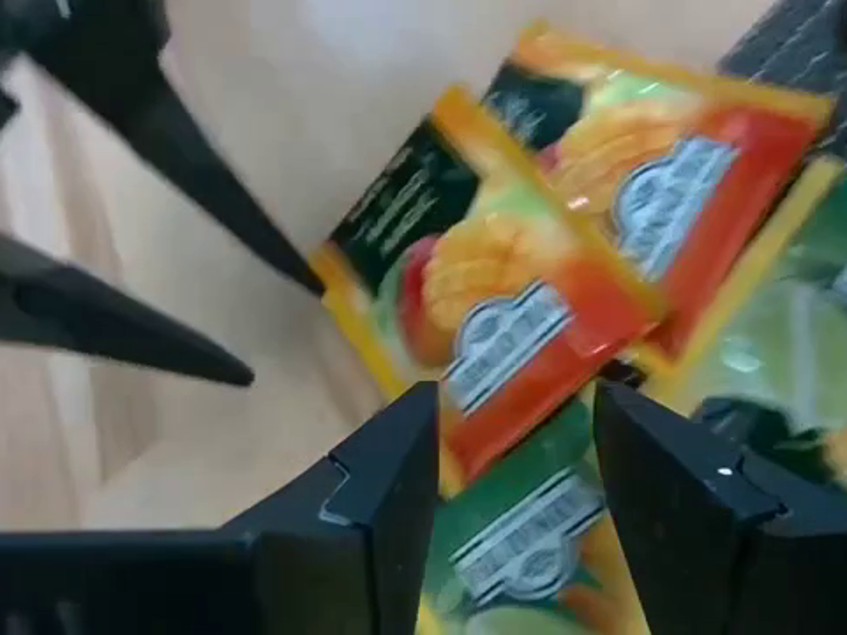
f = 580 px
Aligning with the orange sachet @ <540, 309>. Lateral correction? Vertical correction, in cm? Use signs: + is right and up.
(0.4, 1.3)

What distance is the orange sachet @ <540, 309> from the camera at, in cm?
12.3

